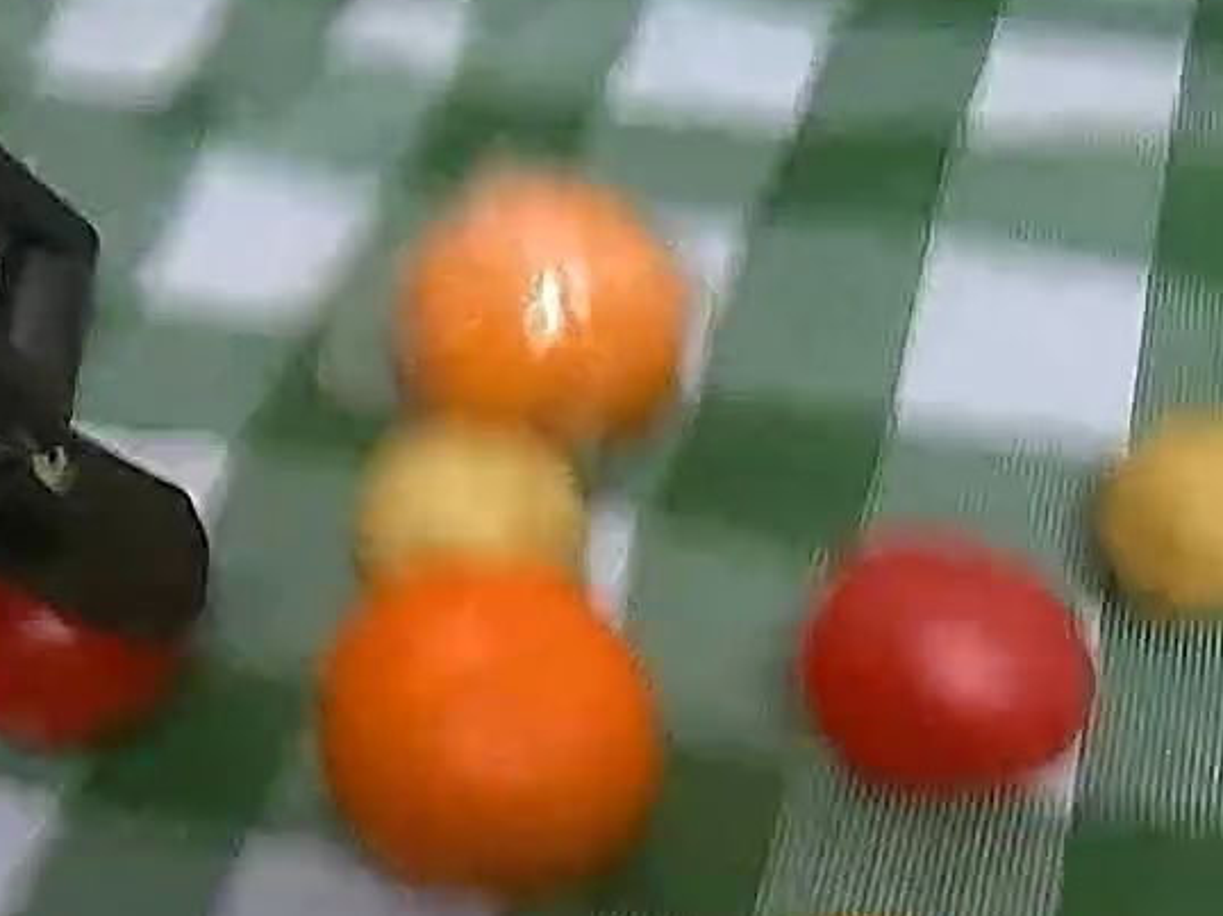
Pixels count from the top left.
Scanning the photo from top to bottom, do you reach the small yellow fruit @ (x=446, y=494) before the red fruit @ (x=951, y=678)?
Yes.
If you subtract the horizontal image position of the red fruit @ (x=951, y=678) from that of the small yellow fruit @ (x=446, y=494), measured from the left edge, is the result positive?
No.
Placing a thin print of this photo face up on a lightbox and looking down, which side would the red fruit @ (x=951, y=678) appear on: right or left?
Right.
